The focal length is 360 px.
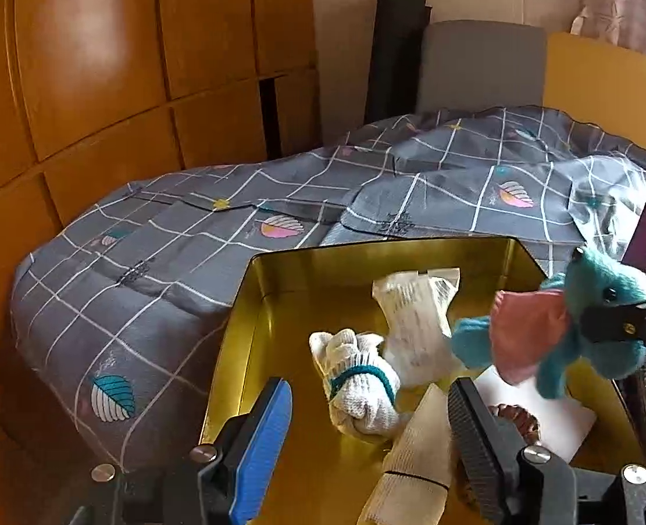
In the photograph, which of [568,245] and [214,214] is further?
[214,214]

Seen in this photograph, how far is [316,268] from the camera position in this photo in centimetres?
36.5

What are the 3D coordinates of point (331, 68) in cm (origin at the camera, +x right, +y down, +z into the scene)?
(1.2, -82.5, 136.0)

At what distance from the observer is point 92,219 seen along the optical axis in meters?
0.634

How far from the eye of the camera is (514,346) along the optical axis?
19.8 cm

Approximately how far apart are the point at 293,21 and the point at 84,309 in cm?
123.8

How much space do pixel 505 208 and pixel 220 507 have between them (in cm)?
54.8

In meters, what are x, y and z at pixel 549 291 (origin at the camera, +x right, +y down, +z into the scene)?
(0.139, 0.016, 0.189)

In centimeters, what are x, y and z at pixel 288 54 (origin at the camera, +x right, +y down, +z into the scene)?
(-15.2, -77.8, 117.8)

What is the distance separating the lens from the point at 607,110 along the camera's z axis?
70.1cm

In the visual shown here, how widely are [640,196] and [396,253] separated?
0.590 m

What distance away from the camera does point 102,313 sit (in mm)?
385

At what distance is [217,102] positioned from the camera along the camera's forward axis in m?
0.966

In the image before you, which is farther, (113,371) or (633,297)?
(113,371)

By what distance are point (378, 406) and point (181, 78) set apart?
3.108 ft

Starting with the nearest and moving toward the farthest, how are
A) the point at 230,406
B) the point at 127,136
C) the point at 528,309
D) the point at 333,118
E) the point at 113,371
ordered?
1. the point at 528,309
2. the point at 230,406
3. the point at 113,371
4. the point at 127,136
5. the point at 333,118

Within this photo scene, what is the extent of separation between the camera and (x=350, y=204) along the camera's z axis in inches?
19.52

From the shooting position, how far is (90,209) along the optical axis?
2.166 feet

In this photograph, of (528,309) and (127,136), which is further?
(127,136)

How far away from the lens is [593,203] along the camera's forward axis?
19.23 inches

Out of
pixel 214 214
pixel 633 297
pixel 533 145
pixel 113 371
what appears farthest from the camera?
pixel 533 145

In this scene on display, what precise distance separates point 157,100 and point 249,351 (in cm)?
76.8

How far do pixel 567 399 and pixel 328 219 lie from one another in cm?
37.3
